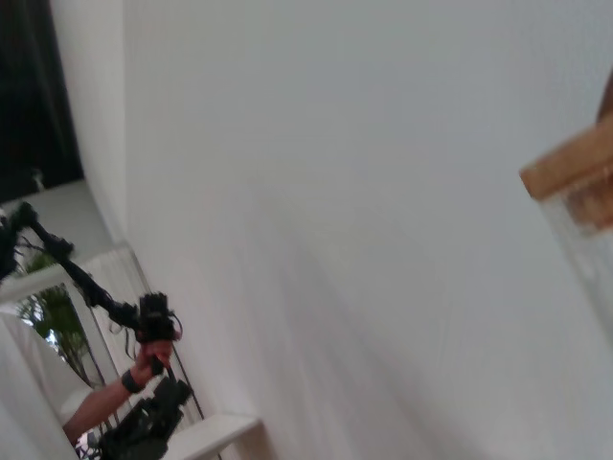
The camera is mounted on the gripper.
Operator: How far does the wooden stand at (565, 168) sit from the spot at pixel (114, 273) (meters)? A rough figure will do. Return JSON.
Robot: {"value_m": 3.6}
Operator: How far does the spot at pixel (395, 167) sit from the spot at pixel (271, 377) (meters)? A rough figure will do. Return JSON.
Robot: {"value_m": 1.0}
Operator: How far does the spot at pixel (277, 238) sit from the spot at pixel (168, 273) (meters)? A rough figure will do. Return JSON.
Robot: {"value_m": 1.3}
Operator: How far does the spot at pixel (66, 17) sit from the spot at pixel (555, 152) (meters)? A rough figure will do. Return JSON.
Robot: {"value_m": 2.6}
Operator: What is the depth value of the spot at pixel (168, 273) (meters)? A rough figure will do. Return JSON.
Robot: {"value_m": 2.3}
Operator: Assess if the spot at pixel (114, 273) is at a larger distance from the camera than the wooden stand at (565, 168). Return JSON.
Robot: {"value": true}
